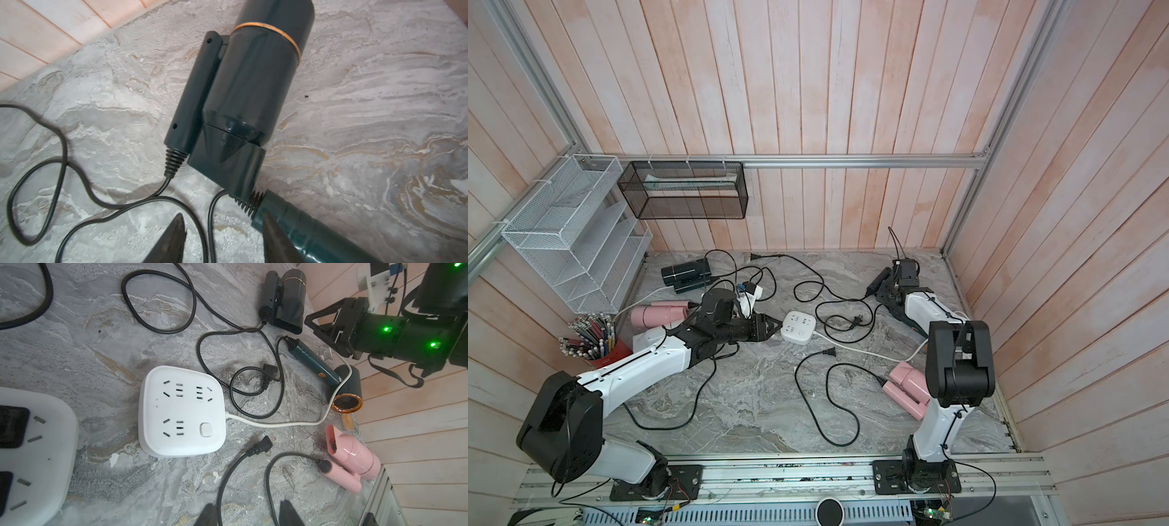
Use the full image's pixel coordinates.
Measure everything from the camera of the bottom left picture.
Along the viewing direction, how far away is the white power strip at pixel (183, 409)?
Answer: 211 mm.
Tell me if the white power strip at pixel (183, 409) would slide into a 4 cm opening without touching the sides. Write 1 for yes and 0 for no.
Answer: 0
